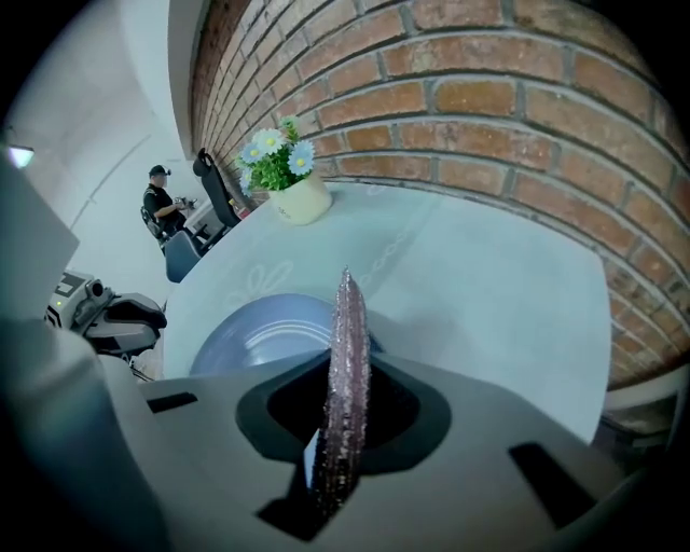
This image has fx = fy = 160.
How far is the point at (384,228) from where the picture was taken (millimetres)? Tell me briefly. It's 229 millimetres away.
How far away does the point at (494,340) sit from the point where this was shot (millimetres)? Tell me briefly. Roughly 105 millimetres.
How far away from the viewer does the point at (481,372) sit (millimetres)? Tell me briefly. It's about 96 millimetres away.
Relative to the camera, is the point at (432,160) nearer than the point at (439,334)? Yes or no? no
Is the point at (428,325) in excess of 200 millimetres from the lens? Yes or no? no
